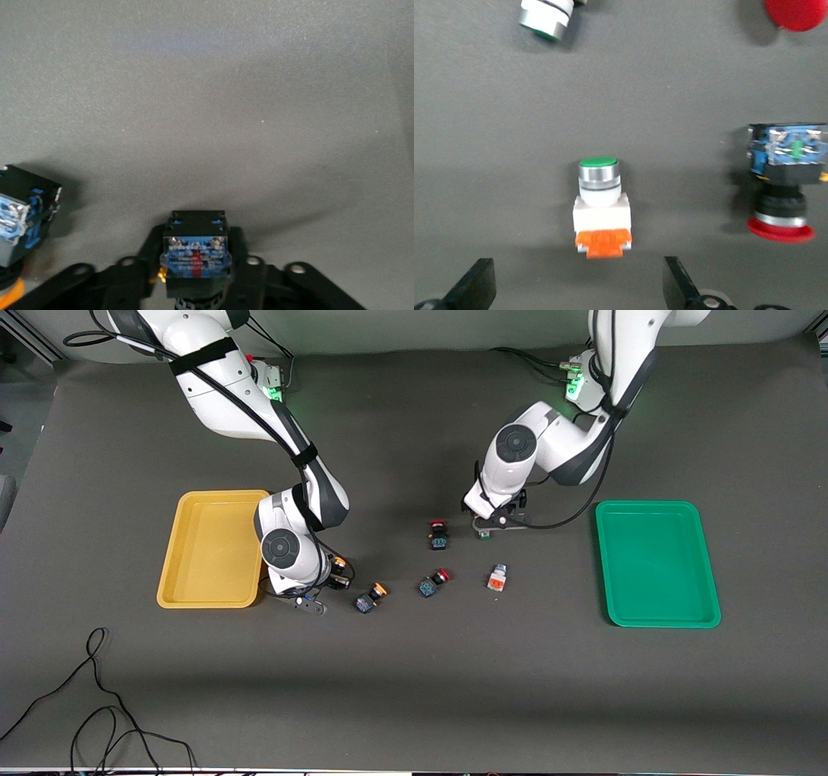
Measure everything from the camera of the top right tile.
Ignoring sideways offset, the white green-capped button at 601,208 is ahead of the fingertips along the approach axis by 2.3 centimeters.
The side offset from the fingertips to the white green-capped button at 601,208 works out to 1.2 centimeters to the right.
